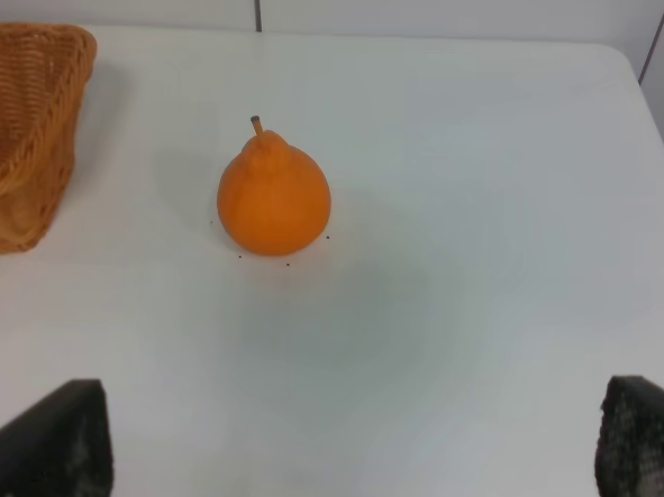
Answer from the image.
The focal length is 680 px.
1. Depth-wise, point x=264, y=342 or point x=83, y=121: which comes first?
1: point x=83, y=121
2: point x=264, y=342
2: point x=264, y=342
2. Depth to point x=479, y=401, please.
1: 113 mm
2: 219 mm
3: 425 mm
3: 425 mm
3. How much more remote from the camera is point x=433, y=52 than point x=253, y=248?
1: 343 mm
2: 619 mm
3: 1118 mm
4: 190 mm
4: 190 mm
